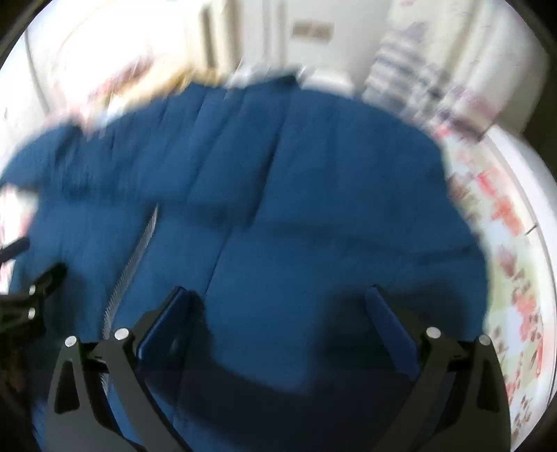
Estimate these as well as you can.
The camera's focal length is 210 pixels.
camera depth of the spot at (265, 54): 74.1 centimetres
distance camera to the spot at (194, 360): 9.2 centimetres
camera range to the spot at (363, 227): 13.0 centimetres
